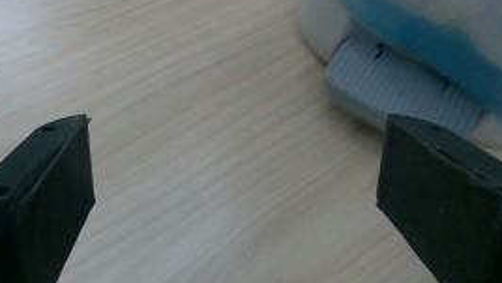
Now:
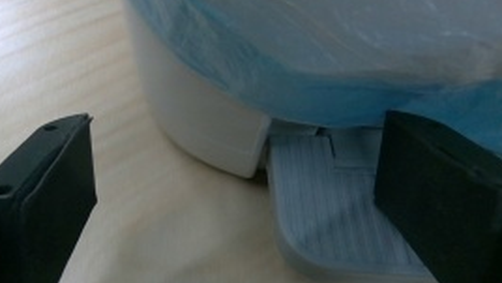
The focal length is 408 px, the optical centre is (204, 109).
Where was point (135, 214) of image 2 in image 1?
[252, 237]
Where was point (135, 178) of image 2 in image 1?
[247, 209]
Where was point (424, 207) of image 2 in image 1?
on the gripper
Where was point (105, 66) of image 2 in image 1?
[209, 113]
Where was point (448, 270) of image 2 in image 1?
on the gripper
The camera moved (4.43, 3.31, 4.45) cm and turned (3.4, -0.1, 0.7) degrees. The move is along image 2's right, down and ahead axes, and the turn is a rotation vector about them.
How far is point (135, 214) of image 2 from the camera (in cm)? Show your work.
Match in image 1: (252, 237)
Lens distortion: small
With the camera's turn undone = (252, 237) rotated by (-3.4, 0.1, -0.7) degrees = (255, 264)
Disparity in x = 255 - 135 = 120 px
Pixels from centre = 255 - 204 = 51 px
Depth = (focal length * move right - pixels from centre * move ahead) / disparity = (408 * 4.43 - 51 * 4.45) / 120 = (1807.44 - 226.95) / 120 = 1580.49 / 120 = 13.2 cm
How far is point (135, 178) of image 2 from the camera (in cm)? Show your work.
Match in image 1: (247, 209)
Lens distortion: small
With the camera's turn undone = (247, 209) rotated by (-3.4, 0.1, -0.7) degrees = (250, 235)
Disparity in x = 250 - 135 = 115 px
Pixels from centre = 250 - 204 = 46 px
Depth = (focal length * move right - pixels from centre * move ahead) / disparity = (408 * 4.43 - 46 * 4.45) / 115 = (1807.44 - 204.7) / 115 = 1602.74 / 115 = 13.9 cm
